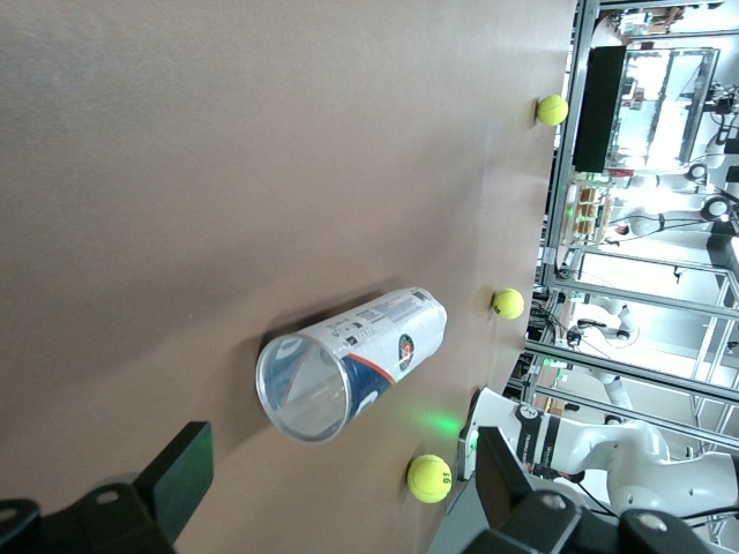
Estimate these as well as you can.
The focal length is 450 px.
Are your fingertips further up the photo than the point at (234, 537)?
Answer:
Yes.
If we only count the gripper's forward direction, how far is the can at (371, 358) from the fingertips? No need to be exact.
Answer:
Approximately 16 cm.
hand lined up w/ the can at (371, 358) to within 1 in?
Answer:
Yes.
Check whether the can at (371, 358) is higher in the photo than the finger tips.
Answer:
Yes.
